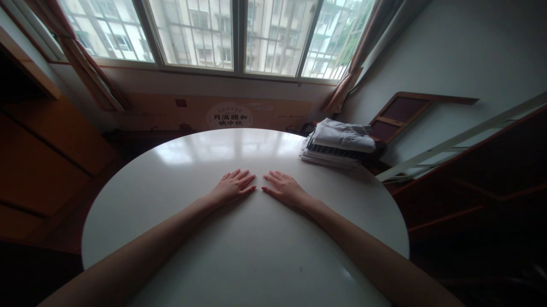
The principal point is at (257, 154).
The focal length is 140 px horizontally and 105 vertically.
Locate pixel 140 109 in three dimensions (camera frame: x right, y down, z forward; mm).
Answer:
(-1099, -553, 1265)

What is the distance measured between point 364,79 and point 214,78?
1.605m

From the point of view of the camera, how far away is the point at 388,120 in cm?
134.0

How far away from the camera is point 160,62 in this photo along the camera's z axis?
1.110m

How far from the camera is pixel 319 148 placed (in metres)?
0.457

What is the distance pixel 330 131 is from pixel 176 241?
1.731 feet

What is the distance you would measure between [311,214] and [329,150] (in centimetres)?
27.0

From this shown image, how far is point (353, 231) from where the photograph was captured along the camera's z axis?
0.248 m

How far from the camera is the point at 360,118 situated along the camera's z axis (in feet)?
4.980

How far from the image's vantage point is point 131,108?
123.6cm

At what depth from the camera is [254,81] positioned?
1.372 metres

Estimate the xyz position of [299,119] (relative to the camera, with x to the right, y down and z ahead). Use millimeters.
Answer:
(558, -601, 1816)

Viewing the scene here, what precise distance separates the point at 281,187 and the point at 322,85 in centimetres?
178.5

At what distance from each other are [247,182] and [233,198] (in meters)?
0.066

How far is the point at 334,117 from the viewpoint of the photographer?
184.3 centimetres

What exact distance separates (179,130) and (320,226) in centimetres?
177.8

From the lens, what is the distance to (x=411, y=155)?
48.18 inches

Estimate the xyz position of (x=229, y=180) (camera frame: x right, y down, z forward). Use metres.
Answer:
(-0.072, 0.093, 0.354)
